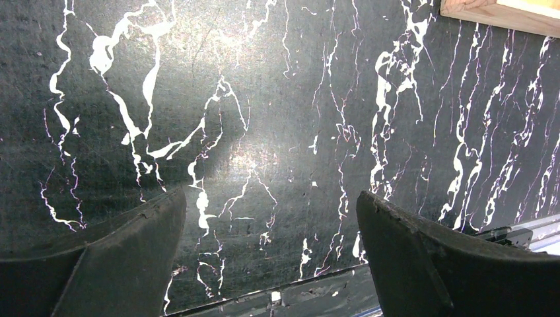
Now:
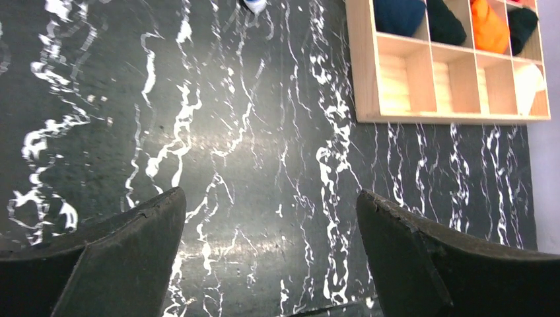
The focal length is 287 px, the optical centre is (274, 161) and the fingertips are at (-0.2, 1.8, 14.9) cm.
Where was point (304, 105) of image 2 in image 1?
out of view
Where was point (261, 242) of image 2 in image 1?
[284, 189]
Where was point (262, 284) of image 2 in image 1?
[279, 245]
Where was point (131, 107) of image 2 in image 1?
out of view
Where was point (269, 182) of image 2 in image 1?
[304, 100]
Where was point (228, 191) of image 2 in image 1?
[240, 109]
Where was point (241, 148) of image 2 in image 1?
[267, 36]
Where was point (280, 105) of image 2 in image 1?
out of view
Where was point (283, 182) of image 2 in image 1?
[324, 102]
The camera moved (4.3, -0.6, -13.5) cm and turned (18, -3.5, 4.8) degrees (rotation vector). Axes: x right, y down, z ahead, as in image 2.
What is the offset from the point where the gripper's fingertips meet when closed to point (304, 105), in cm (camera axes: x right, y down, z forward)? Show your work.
Match in image 1: out of view, so can't triangulate
Depth by eye: about 39.3 cm
Right of the camera = (x - centre x) * depth / focal length = (304 - 274) * 39.3 / 287 = 4.1 cm
Down from the camera = (y - centre y) * depth / focal length = (105 - 161) * 39.3 / 287 = -7.7 cm
Offset = (right, down, depth) - fingertips = (4.1, -7.7, 39.3) - (-0.2, 1.8, 14.9) = (4.3, -9.5, 24.4) cm
Would the fingertips close on that exact spot? no
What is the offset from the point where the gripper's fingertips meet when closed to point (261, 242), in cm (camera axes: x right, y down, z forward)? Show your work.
Match in image 1: (284, 189)
Lens distortion: small
Corrected for the turn = (284, 189) rotated by (-18, 3.5, -4.8) degrees = (310, 285)
Disparity in x = 310 - 261 = 49 px
Pixels from centre = 310 - 274 = 36 px
Depth = (focal length * move right - pixels from centre * move ahead) / disparity = (287 * 4.3 - 36 * (-13.5)) / 49 = (1234.1 - (-486)) / 49 = 1720.1 / 49 = 35.1 cm
Right of the camera = (x - centre x) * depth / focal length = (261 - 274) * 35.1 / 287 = -1.6 cm
Down from the camera = (y - centre y) * depth / focal length = (242 - 161) * 35.1 / 287 = 9.9 cm
Offset = (right, down, depth) - fingertips = (-1.6, 9.9, 35.1) - (-0.2, 1.8, 14.9) = (-1.4, 8.1, 20.2) cm
Would the fingertips close on that exact spot? no
